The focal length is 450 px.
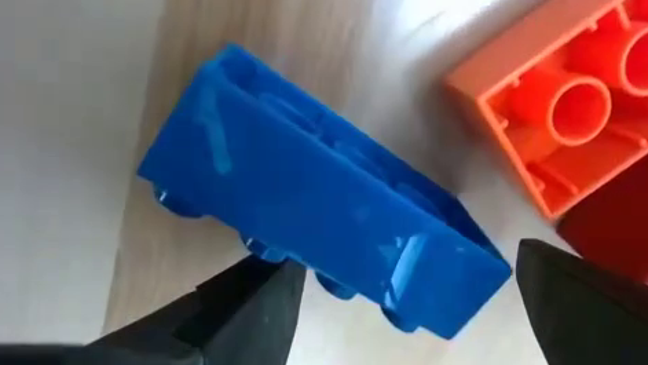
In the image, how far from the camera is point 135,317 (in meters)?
0.116

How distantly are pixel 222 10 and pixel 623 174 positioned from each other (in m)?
0.097

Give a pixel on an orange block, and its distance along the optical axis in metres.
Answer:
[629,59], 0.083 metres

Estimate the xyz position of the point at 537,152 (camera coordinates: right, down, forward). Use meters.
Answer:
(0.045, -0.006, 0.090)

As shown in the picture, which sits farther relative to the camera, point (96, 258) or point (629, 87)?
point (96, 258)

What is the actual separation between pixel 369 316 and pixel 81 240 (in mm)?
73

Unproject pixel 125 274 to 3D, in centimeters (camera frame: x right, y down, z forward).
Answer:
(-4.6, 2.2, 11.1)

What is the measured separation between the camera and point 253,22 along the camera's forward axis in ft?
0.296

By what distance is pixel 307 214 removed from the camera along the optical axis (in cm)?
7.2

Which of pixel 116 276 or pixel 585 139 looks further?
pixel 116 276

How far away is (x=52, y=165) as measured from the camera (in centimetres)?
9.9

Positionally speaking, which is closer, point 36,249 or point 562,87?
point 562,87

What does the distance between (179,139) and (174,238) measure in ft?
0.154

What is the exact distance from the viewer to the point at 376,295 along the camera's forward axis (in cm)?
7.9

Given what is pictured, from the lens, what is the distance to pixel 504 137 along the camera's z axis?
0.083m

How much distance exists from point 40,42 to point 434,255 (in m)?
0.083

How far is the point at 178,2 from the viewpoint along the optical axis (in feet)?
0.288

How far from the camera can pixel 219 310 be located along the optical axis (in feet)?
0.231
